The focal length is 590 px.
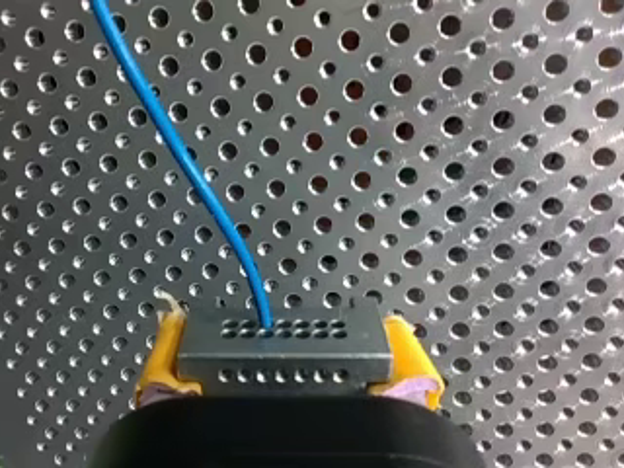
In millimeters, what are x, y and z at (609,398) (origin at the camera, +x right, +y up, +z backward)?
(146, -82, -299)

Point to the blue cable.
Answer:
(192,176)

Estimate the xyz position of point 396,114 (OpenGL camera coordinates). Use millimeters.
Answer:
(37, 52, -259)

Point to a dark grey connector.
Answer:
(285, 350)

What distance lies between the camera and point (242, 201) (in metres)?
0.280

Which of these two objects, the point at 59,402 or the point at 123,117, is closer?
the point at 123,117

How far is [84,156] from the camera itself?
0.280 m

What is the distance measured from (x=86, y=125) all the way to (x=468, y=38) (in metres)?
0.175

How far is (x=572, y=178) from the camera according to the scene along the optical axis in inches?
10.32

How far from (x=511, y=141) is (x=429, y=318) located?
0.093 m

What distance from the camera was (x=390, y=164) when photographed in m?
0.267

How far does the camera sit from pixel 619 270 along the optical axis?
0.903ft

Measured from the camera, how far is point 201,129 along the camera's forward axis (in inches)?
10.79

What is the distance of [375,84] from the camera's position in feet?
0.838

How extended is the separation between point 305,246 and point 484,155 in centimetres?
9.2

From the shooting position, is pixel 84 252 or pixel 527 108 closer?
pixel 527 108

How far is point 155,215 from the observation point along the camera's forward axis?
0.288m

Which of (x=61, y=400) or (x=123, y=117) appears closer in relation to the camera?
(x=123, y=117)

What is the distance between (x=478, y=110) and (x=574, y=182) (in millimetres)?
54
